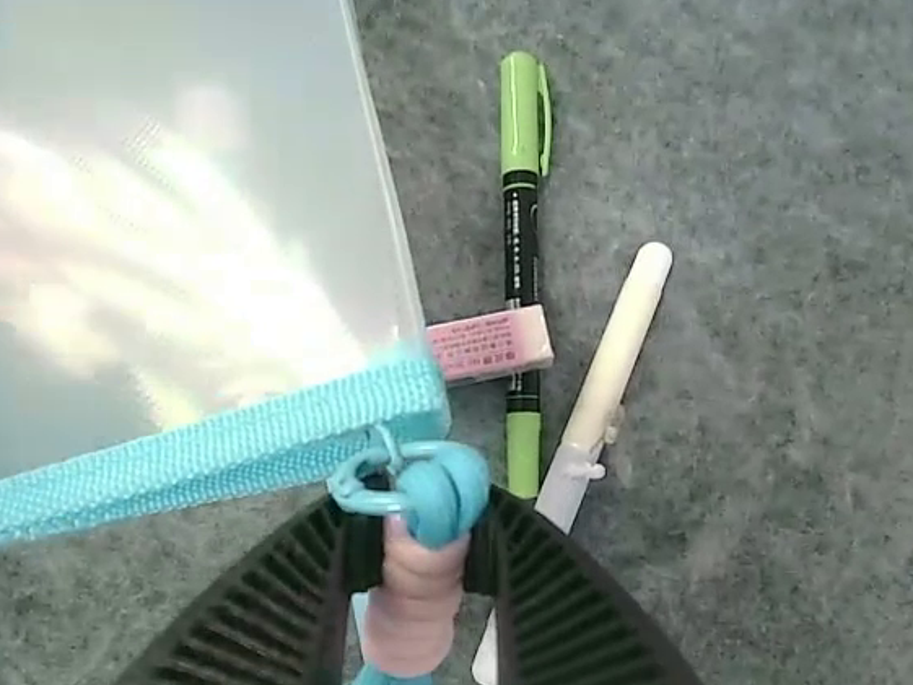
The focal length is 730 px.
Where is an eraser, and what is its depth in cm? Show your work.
Position in the image: (490, 342)
Opposite edges: (484, 314), (496, 376)
Span in the image = √((496 − 484)² + (376 − 314)²) = 63 px
Physical span ≈ 1.8 cm
Depth = focal length × physical span / span in the image = 730 × 1.8 / 63 = 20.9 cm
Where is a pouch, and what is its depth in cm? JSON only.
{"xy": [152, 238], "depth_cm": 21.0}
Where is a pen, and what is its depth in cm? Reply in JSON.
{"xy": [519, 238], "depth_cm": 22.5}
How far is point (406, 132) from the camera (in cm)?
23.6
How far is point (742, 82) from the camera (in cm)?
25.5
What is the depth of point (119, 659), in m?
0.199
